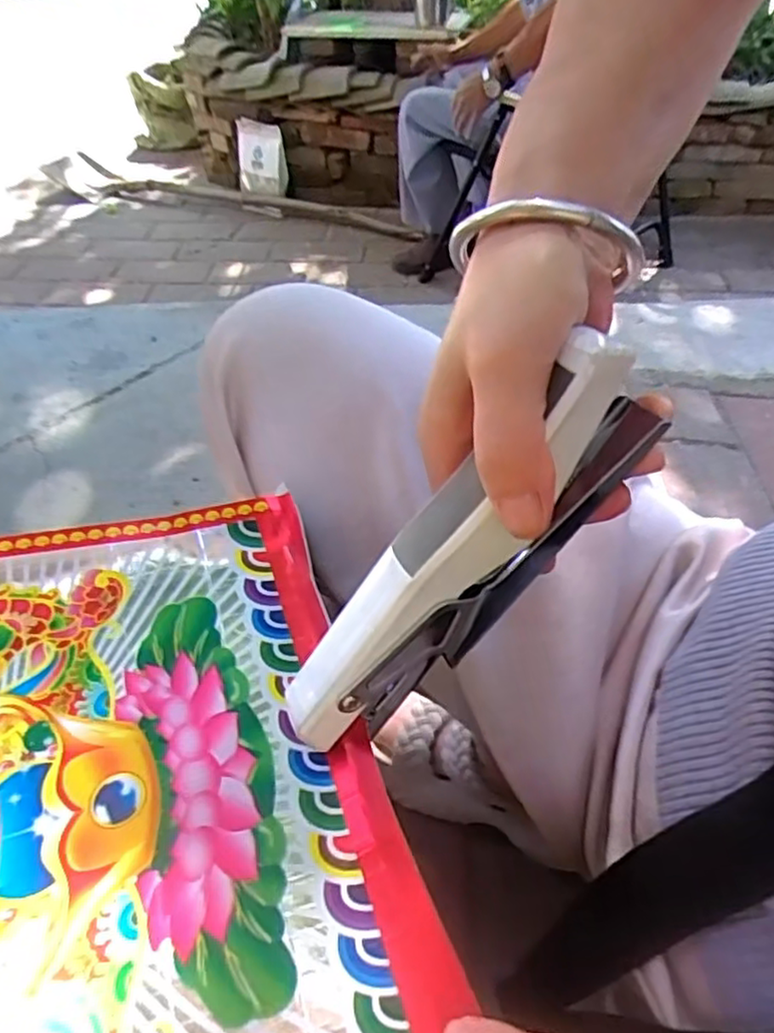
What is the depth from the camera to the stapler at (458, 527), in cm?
23.3
